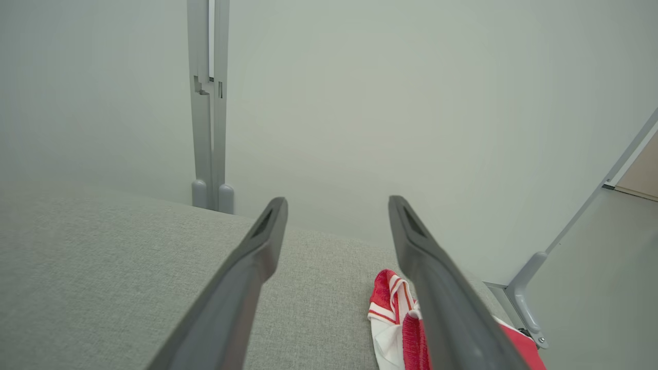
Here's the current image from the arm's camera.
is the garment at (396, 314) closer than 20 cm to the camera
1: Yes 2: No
2
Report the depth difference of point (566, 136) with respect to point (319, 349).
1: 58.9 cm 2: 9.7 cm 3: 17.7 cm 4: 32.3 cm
4
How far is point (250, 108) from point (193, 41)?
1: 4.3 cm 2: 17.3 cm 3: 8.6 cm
2
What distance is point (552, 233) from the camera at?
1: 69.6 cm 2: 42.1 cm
1
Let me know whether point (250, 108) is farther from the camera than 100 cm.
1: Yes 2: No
2
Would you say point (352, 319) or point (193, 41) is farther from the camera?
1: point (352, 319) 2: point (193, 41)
2
